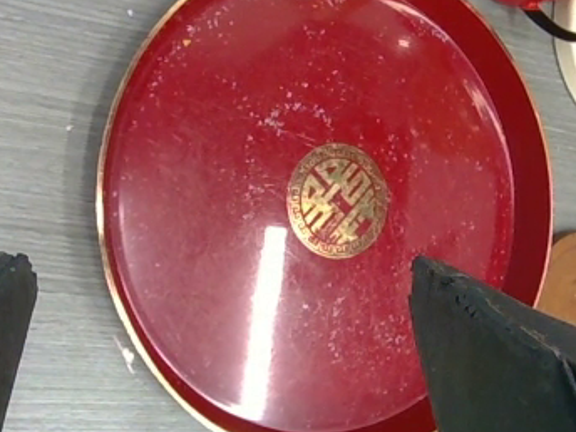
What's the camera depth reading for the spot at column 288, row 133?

15.4 inches.

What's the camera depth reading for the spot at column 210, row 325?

14.6 inches.

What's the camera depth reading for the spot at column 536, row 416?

3.7 inches.

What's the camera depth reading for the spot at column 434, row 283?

5.4 inches.

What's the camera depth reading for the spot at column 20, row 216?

12.9 inches.

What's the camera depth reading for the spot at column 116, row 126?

13.3 inches.

